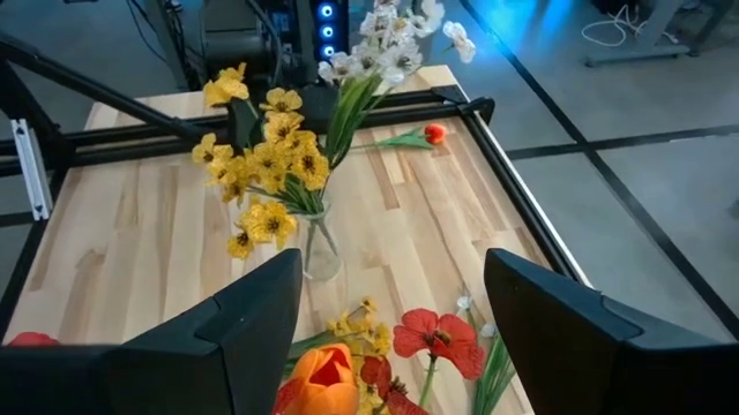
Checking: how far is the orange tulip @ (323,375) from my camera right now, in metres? I'd say 0.143 metres.
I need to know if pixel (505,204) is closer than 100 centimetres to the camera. yes
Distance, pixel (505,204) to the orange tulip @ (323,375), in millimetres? Around 537 millimetres, point to point.
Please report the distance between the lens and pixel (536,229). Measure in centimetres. I'd say 57.3 centimetres.
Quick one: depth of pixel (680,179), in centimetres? The depth is 182.8 centimetres.
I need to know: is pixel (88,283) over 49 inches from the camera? no
